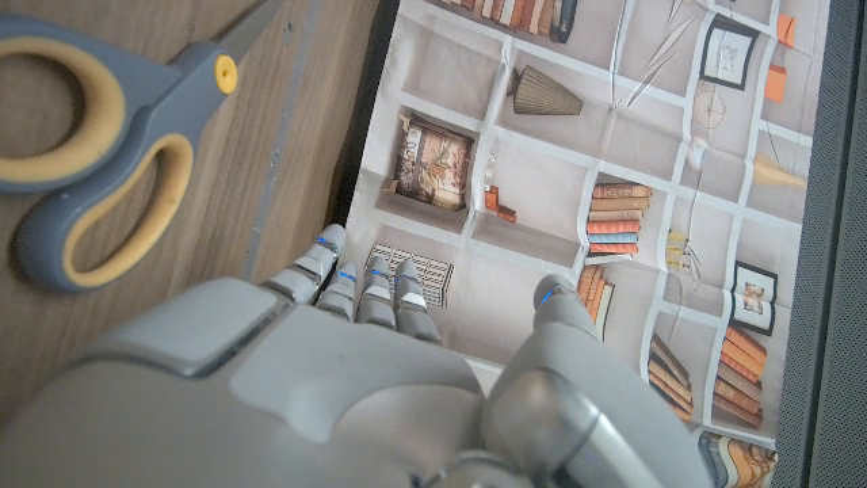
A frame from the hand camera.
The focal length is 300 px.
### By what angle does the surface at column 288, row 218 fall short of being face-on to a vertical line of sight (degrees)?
0

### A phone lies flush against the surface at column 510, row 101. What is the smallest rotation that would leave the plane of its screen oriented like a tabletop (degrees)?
87

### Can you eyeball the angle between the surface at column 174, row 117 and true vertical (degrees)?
87

